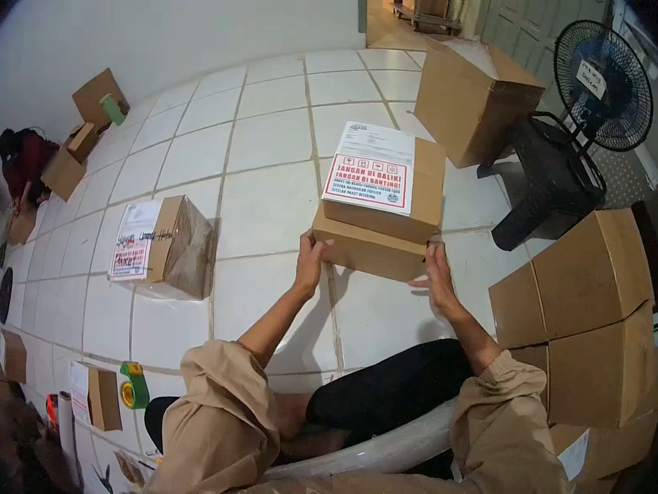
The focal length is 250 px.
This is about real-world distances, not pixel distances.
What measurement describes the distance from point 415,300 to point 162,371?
2.336 feet

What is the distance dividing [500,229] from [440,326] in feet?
1.06

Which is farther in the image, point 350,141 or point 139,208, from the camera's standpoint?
point 139,208

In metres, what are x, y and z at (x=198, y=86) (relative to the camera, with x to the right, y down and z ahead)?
(-0.746, -0.930, 1.103)

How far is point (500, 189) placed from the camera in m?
0.70

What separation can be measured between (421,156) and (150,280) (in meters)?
0.62

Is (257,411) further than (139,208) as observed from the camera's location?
No

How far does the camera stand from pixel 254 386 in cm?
29.8

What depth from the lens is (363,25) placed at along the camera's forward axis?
3.422 ft

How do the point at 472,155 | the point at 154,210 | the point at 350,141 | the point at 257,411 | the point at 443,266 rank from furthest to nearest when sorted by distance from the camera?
the point at 472,155 > the point at 154,210 > the point at 350,141 > the point at 443,266 > the point at 257,411

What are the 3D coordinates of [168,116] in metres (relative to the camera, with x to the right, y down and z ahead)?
(-0.827, -0.676, 0.990)

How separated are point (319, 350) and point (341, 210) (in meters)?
0.32

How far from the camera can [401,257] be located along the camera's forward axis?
510 millimetres

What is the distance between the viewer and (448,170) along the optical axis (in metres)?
0.73

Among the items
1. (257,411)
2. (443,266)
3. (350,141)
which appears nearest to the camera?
(257,411)

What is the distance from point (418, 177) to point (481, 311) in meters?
0.40

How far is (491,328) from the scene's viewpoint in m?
0.54

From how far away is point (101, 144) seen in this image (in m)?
0.98

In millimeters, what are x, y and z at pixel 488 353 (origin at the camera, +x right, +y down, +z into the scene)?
(248, 164, 310)

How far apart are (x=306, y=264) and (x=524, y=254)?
0.61 m

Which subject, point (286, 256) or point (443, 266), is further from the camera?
point (286, 256)

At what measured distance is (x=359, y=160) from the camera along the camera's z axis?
0.43 m

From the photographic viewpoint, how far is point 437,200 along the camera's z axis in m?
0.40
